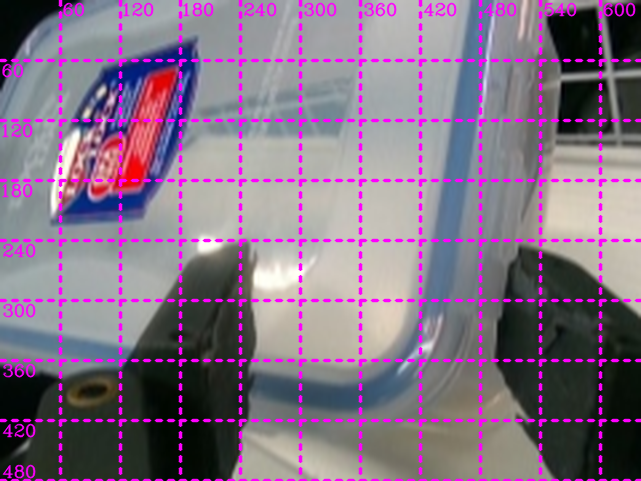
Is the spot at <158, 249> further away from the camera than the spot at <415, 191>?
Yes.

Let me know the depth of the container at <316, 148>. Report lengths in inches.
Around 5.9 in.

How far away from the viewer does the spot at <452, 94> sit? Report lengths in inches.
Around 4.8 in.

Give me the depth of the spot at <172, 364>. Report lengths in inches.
Around 2.8 in.

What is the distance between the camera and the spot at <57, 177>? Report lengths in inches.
Around 8.5 in.

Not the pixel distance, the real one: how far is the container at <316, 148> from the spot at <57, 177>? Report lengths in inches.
Around 4.6 in.

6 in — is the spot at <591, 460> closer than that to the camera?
Yes.

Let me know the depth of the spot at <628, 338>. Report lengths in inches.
Around 2.8 in.

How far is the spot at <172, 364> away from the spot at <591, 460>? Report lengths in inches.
Around 2.2 in.

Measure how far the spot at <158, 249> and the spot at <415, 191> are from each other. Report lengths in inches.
Around 3.4 in.

